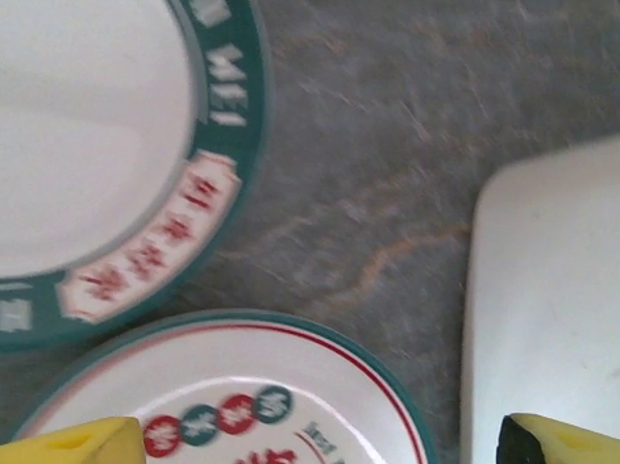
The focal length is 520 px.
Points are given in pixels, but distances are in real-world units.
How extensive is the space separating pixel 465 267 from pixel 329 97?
9.9cm

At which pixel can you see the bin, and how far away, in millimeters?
[618,342], 155 millimeters

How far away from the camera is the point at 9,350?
167 mm

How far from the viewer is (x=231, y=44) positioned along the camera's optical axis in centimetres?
19.1

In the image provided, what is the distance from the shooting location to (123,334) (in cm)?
19.4

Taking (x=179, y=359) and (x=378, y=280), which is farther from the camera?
(x=378, y=280)

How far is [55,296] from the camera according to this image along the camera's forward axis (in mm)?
175

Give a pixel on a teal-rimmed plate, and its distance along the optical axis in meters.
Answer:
[38,105], 0.181 meters

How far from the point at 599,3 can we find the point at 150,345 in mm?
267

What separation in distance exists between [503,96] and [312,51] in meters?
0.095

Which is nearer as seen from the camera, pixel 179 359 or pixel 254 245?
pixel 179 359

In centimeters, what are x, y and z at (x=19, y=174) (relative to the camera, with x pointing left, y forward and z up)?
(10.1, 17.9, 2.0)

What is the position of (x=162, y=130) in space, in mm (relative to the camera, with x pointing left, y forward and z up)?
(54, 191, 37)

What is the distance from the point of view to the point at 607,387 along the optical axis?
0.157 m

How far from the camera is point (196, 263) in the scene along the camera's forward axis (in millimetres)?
187

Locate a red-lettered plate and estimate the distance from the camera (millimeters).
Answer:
(269, 460), 206 millimeters

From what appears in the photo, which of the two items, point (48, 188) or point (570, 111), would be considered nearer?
point (48, 188)

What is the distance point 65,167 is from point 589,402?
0.637 feet

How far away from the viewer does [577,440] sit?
0.255ft

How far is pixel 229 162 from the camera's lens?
0.628ft
